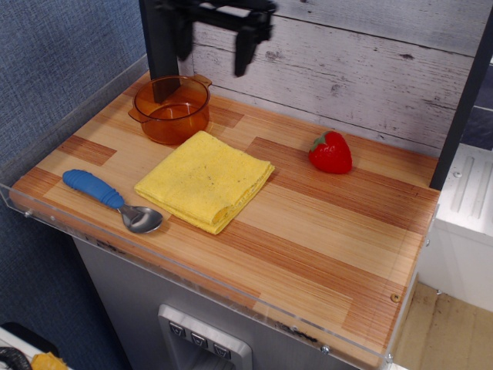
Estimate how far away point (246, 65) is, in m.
0.401
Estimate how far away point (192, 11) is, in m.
0.388
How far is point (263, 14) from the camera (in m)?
0.384
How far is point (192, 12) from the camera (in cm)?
38.9
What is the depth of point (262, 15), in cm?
37.8
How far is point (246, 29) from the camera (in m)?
0.372
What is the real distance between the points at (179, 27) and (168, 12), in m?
0.015
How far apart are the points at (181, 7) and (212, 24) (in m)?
0.029
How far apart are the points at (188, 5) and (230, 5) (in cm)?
4.5
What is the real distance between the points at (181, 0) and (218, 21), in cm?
3.5
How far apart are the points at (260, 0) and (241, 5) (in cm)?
1.7
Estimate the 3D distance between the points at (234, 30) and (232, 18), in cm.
1.0
